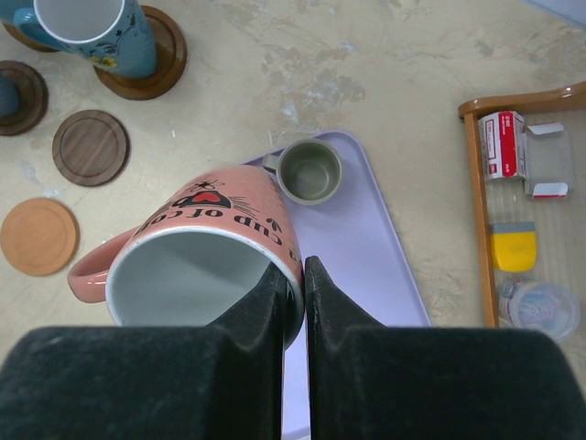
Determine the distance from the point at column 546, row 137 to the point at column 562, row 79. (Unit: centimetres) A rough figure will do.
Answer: Just about 8 cm.
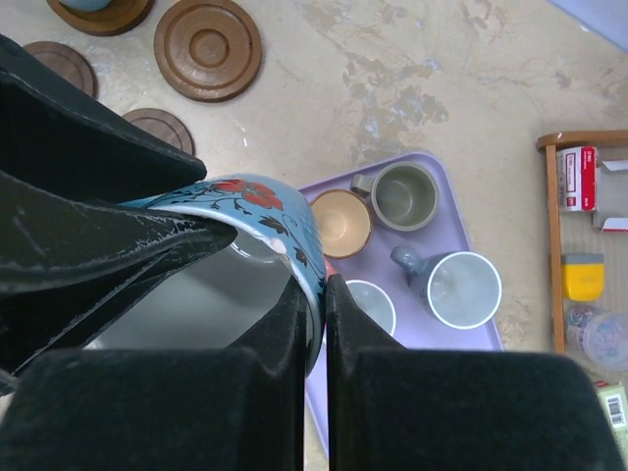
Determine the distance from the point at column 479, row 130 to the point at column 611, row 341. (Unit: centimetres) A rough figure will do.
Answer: Just about 26 cm.
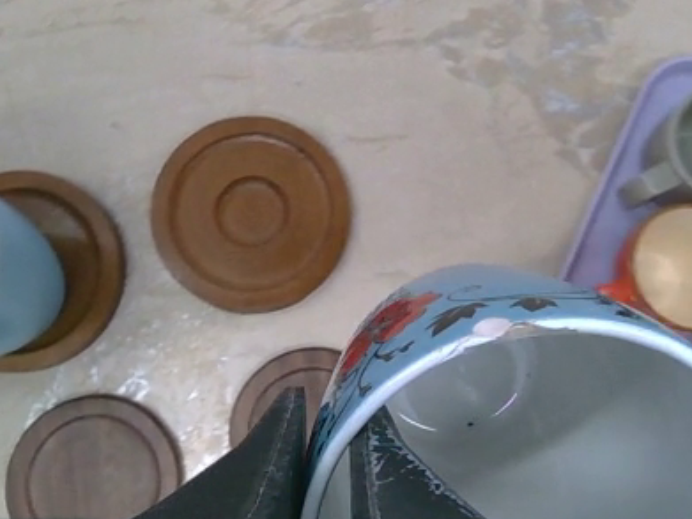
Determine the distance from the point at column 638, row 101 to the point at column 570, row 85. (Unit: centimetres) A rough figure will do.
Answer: Just about 4 cm.
